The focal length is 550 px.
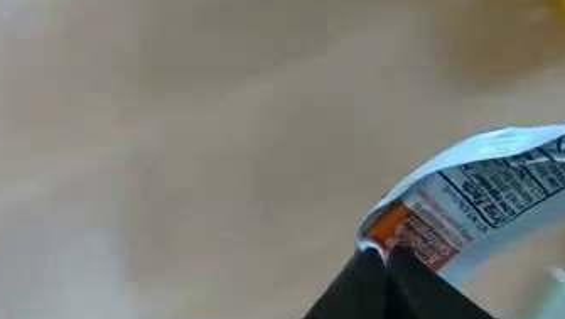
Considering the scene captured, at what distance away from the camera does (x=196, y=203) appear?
0.146 m

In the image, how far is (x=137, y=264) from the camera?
147 millimetres

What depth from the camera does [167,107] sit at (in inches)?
5.71

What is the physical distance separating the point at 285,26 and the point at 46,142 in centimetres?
6.8

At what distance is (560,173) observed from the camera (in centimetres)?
9.4

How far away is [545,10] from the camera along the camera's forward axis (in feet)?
0.471

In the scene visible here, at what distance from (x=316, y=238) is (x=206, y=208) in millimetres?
30

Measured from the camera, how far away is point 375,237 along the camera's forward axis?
0.108 meters

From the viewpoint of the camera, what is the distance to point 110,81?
145 mm

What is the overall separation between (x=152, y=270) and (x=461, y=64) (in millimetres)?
99

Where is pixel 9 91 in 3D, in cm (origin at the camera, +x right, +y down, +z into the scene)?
(-6.9, -1.7, 14.5)

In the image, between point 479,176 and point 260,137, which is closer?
point 479,176

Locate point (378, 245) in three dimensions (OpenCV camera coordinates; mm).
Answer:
(19, 17, 107)

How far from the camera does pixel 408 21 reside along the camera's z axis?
14.4 cm

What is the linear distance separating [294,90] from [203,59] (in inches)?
0.97

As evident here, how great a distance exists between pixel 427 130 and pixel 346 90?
2.4 cm

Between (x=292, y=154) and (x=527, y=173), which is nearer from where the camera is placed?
(x=527, y=173)

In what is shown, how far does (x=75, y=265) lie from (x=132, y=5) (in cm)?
6.9

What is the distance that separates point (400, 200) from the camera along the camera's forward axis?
0.103 meters

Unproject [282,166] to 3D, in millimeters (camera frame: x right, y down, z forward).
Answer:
(0, 2, 146)
